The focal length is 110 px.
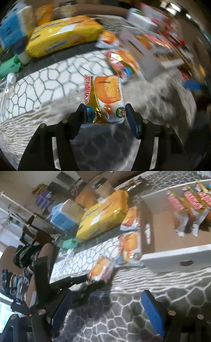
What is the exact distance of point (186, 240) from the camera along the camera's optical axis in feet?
0.573

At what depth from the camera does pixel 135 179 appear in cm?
41.8

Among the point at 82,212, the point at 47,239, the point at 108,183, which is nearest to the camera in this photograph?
the point at 108,183

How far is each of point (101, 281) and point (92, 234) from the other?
20.7 cm

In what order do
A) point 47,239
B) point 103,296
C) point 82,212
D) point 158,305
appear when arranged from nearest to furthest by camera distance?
point 158,305 < point 103,296 < point 82,212 < point 47,239

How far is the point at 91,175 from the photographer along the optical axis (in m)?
1.268

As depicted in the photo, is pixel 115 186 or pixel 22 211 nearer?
pixel 115 186

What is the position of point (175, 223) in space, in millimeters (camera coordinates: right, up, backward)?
(138, 68, -177)

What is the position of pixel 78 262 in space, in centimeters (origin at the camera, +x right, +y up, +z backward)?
(-10.5, -2.3, -41.7)

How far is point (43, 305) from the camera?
0.546 feet

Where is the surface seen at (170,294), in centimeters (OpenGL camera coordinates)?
(11.4, -6.6, -15.8)

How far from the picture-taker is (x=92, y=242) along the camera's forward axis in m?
0.413

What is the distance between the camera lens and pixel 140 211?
0.214 meters

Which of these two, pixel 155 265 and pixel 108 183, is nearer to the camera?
pixel 155 265

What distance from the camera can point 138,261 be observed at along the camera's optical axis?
0.704 feet

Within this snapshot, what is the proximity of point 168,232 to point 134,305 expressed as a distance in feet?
0.581

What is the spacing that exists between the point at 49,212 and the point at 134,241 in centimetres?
205.2

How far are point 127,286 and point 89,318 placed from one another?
13.8cm

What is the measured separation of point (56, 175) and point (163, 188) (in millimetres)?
1948

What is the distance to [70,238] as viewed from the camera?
1.599ft

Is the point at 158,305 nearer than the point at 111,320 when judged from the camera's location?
Yes

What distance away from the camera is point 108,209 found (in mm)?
318
